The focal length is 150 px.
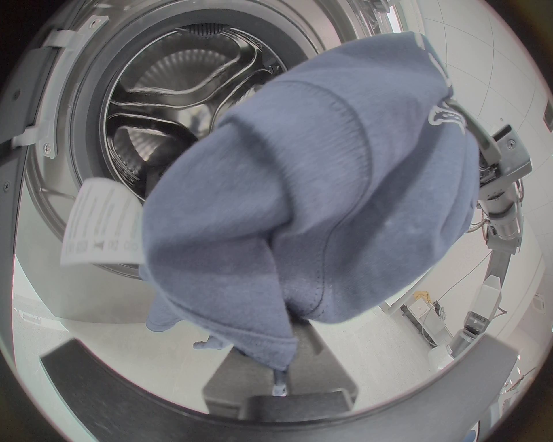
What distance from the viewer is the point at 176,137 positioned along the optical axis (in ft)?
0.981

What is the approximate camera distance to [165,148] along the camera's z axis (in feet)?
0.969

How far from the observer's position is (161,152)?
0.295m

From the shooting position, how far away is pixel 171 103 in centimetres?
24.7

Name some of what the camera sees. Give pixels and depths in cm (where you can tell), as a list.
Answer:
- steel drum [172, 114]: 26.4 cm
- garment [317, 190]

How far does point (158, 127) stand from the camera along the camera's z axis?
263 mm

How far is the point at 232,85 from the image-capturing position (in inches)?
11.34

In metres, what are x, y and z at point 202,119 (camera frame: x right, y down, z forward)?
(-0.186, -0.253, 0.309)

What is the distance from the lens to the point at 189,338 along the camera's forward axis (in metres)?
0.317

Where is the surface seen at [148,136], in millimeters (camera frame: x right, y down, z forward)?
(-312, -205, 262)

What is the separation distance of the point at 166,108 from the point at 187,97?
0.057 meters

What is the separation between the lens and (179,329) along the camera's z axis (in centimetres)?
31.8
